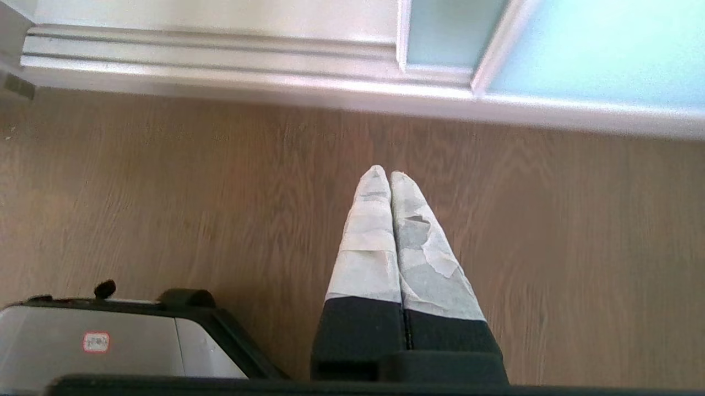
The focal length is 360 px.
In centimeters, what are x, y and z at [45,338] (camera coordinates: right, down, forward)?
(-35.7, 16.1, 40.9)

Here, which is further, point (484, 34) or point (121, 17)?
point (121, 17)

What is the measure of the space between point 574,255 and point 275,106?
615 mm

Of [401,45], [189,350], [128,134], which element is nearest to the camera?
[189,350]

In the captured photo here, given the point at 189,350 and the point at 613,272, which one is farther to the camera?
the point at 613,272

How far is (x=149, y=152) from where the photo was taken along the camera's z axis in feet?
2.33

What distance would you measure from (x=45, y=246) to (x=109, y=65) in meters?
0.38

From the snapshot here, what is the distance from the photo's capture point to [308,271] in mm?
649

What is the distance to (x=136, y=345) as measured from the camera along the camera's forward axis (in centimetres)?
40.9

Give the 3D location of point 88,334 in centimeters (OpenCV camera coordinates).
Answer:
(-30.8, 15.7, 40.9)

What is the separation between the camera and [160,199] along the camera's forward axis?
69.4 centimetres

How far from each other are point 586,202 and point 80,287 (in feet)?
3.14

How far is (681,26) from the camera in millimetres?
402

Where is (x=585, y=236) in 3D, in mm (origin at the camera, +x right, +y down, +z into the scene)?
(407, 65, 620)

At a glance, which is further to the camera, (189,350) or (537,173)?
(537,173)

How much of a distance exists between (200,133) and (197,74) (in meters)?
0.12

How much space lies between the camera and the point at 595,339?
1.958 ft

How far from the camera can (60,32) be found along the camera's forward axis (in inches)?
27.05

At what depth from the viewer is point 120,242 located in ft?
2.25

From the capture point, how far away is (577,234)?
622mm

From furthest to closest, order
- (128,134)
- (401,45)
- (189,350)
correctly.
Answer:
(128,134) > (401,45) > (189,350)

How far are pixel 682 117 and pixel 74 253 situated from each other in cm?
112.5

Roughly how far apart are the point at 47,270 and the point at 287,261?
0.48 meters
